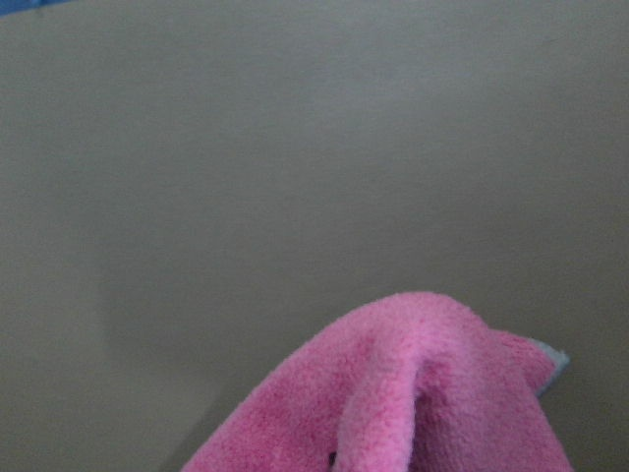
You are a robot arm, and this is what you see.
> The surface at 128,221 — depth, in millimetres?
201 mm, roughly.
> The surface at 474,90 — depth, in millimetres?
192 mm, roughly.
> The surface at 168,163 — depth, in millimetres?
200 mm, roughly.
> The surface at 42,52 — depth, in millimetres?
205 mm, roughly.
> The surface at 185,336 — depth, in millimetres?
198 mm, roughly.
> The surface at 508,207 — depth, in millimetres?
189 mm, roughly.
